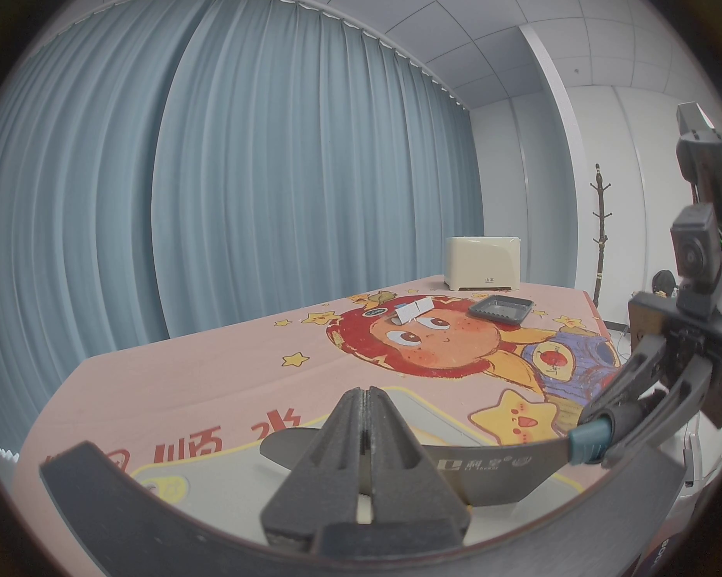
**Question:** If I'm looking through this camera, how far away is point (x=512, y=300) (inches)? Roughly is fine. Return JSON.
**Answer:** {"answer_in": 16}

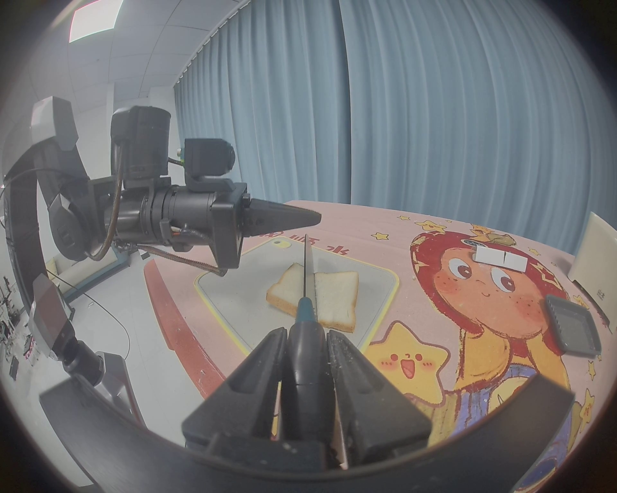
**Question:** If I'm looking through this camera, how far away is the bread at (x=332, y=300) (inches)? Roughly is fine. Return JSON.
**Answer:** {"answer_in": 7}

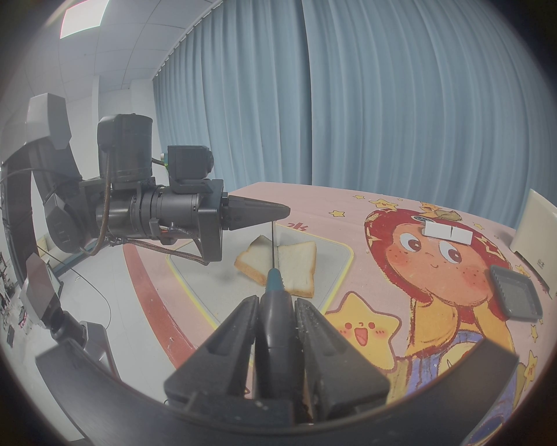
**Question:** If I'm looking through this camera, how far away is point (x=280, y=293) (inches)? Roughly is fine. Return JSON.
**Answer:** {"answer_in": 3}

